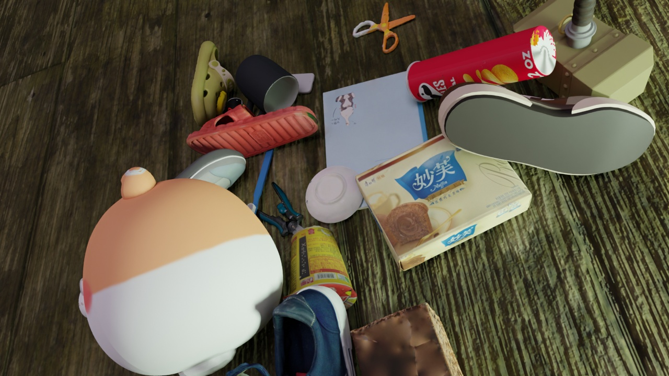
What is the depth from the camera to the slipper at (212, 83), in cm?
97.5
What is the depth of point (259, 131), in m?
0.836
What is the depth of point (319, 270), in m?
0.666
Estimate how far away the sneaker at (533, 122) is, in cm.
67.9
